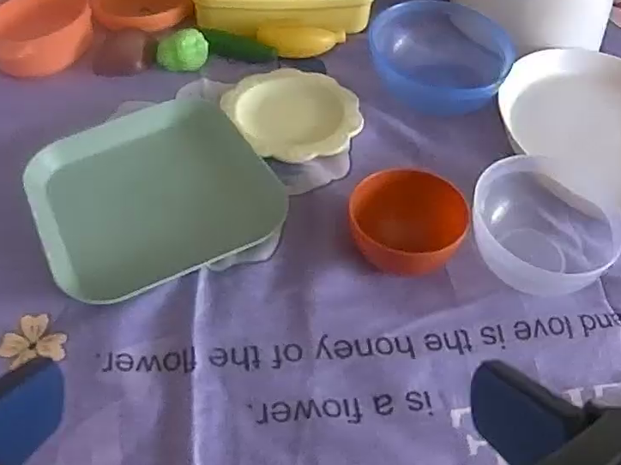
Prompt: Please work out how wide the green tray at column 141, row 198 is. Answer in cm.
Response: 14.3 centimeters

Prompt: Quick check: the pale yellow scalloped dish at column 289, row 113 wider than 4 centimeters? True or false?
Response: true

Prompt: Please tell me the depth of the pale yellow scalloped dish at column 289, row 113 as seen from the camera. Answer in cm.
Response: 44.8 centimeters

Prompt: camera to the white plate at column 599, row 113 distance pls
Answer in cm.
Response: 44.7 centimeters

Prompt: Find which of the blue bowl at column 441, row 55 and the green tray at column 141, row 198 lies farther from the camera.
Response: the blue bowl

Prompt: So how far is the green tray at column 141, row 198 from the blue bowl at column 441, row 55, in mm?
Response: 264 millimeters

